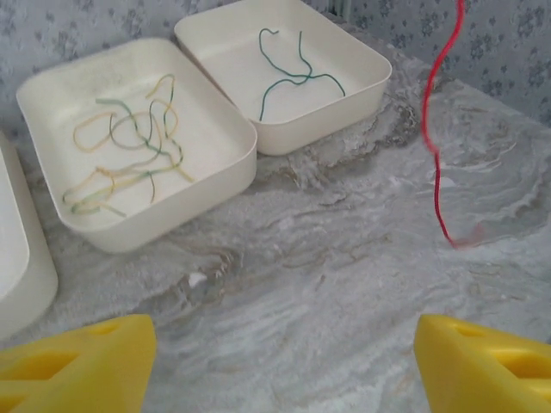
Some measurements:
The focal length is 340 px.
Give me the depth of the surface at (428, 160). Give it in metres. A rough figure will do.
0.51 m
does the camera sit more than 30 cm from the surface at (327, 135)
yes
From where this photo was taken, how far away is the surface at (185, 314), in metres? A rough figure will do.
0.38 m
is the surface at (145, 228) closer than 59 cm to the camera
yes
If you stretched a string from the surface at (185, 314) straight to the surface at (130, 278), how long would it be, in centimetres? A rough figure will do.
9 cm
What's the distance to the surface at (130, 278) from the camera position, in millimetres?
407 mm
